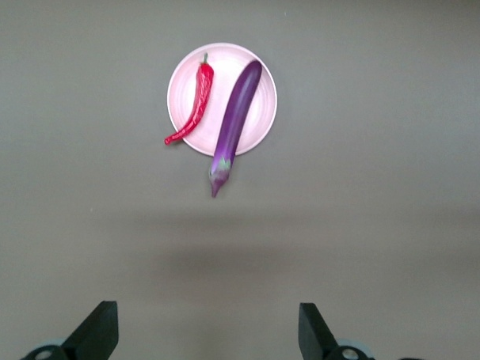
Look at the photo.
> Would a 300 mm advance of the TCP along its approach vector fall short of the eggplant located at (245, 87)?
yes
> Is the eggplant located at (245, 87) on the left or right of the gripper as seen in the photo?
I'd say right.
